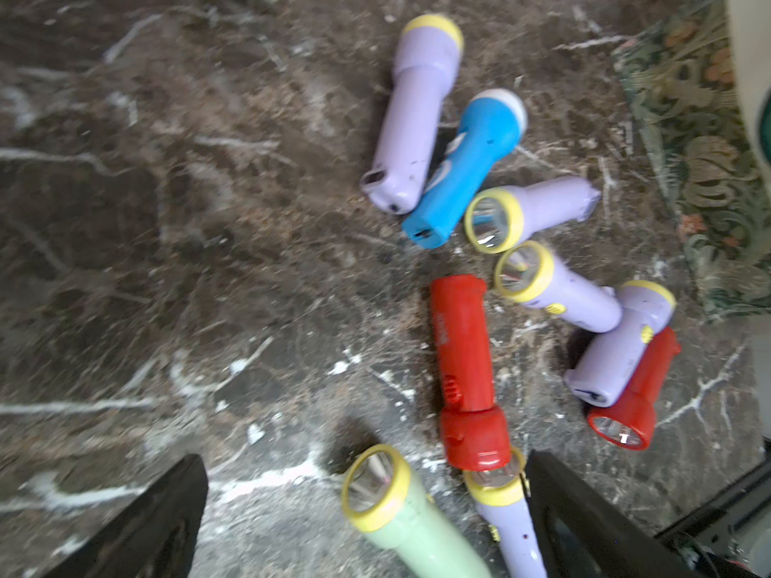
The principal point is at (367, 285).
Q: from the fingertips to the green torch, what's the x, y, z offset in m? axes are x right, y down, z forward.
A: (0.012, 0.058, 0.080)
